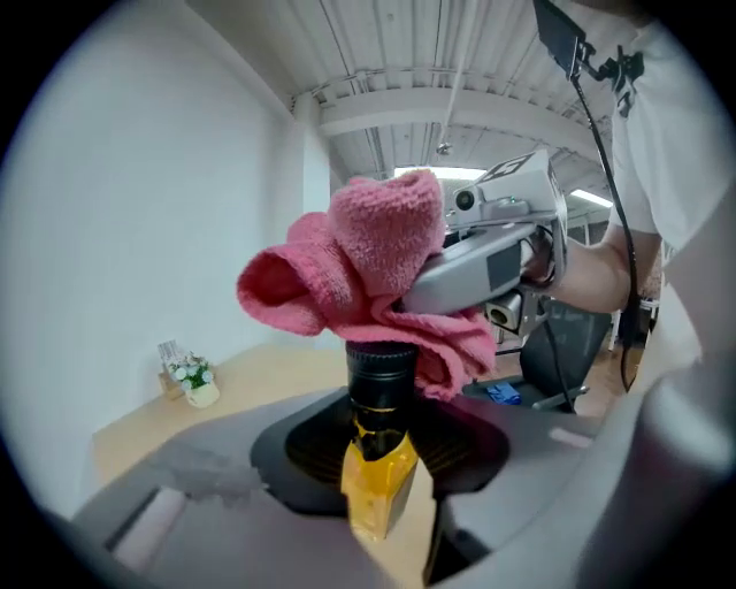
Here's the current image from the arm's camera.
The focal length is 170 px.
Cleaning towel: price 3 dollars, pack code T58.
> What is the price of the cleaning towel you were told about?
3 dollars.
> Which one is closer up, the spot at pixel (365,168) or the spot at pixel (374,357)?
the spot at pixel (374,357)
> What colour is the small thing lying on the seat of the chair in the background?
The small thing on the chair seat is blue.
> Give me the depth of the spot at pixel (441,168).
1.664 metres
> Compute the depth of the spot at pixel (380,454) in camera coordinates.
0.070 metres
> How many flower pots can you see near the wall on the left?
Just one.
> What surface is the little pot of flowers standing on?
It is standing on a light wood-coloured tabletop.
